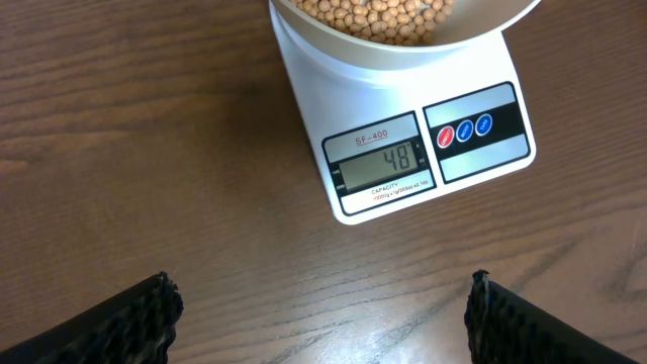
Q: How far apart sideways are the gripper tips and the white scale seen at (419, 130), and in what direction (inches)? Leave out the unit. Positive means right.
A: 2.5
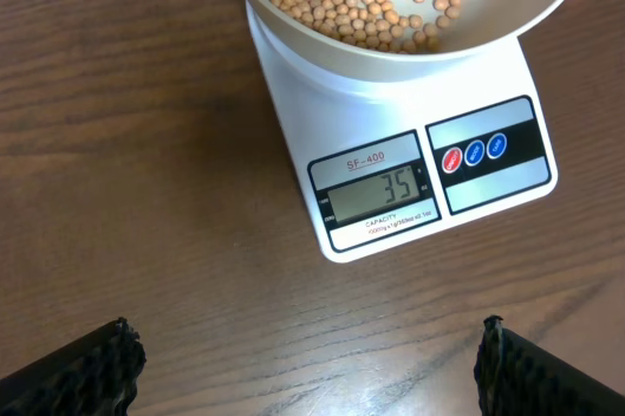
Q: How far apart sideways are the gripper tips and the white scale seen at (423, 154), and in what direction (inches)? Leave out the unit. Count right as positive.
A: 2.6
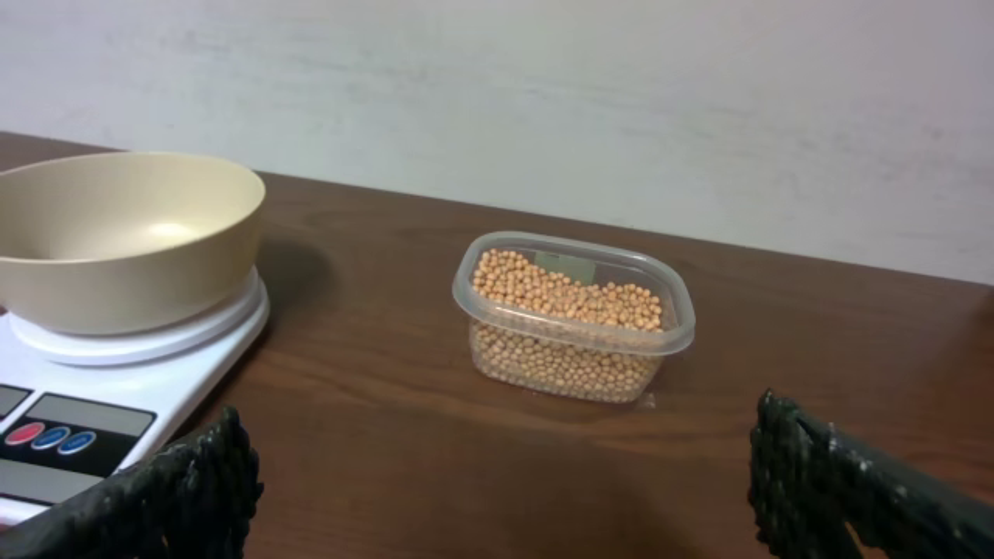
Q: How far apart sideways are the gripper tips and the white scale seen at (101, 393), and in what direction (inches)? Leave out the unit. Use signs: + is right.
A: -8.6
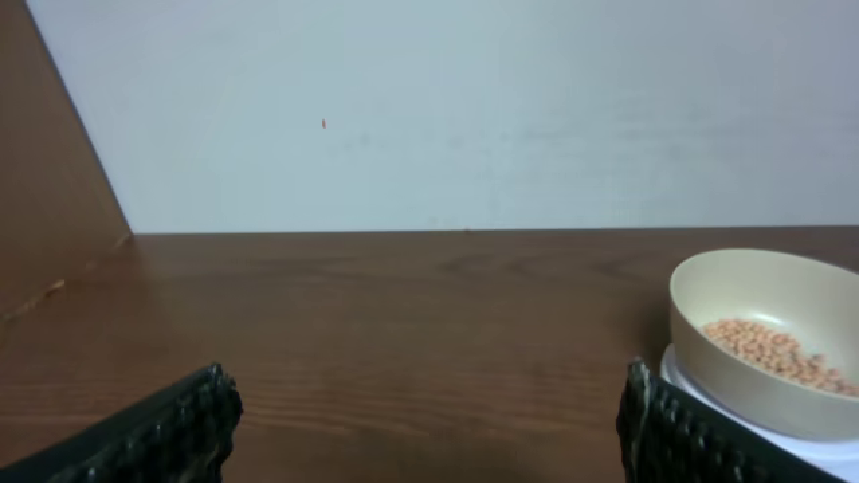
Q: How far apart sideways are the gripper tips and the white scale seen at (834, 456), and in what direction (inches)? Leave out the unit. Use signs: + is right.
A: 10.5
